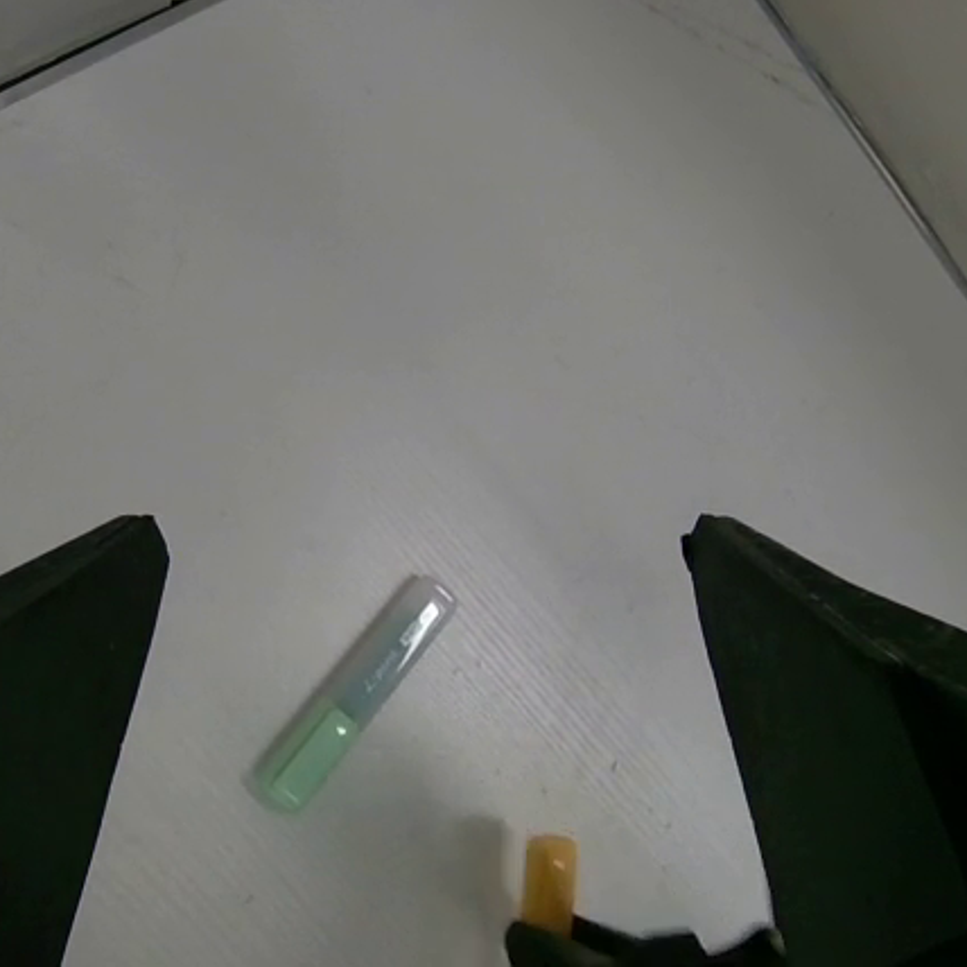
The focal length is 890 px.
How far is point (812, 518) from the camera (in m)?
0.519
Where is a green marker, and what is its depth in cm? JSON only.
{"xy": [306, 753], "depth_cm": 37.2}
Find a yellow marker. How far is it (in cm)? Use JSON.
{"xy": [552, 855], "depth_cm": 39.4}
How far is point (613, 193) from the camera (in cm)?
50.8
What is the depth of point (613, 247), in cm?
50.0
